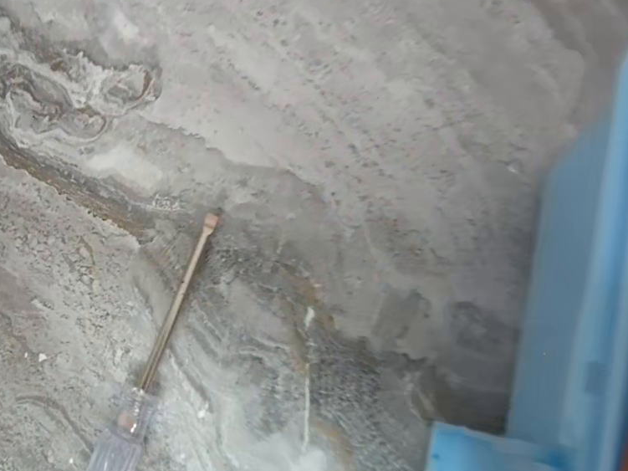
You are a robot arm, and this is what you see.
Is point (158, 189) nearer than 0.1 metres to the camera or not?
Answer: no
Point (529, 257) from point (303, 181), distance (m)?
Answer: 0.084 metres
Estimate the distance from the camera to point (337, 192). Give it in m.
Answer: 0.235 metres
Depth reading at point (529, 257) (m)?
Answer: 0.232 metres
Point (437, 337) from point (158, 189), distance (m)?
Answer: 0.121 metres
